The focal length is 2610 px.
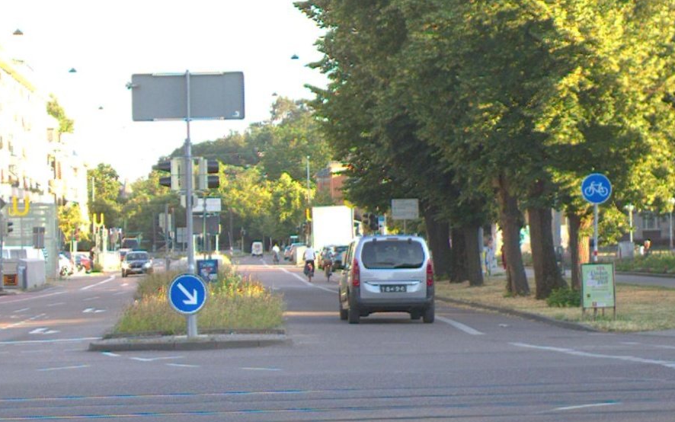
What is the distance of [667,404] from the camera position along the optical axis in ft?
77.9

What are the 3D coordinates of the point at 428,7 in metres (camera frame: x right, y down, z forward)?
(2.21, -4.91, 63.67)

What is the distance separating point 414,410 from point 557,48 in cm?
3710

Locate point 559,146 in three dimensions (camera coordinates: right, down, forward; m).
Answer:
(5.17, -1.49, 61.08)

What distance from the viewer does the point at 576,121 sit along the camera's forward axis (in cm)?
5869

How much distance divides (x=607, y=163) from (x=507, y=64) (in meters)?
3.24

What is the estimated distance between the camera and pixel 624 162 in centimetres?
6019

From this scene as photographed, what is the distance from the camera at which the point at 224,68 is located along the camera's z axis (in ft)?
151

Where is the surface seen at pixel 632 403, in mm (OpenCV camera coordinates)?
(2675, 1733, 23730)

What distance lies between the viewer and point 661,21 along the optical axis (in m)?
60.7

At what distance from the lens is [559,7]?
57.7 m

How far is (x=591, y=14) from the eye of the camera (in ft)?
189

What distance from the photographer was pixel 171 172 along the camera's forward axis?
41.8 metres

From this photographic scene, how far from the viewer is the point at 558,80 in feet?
191
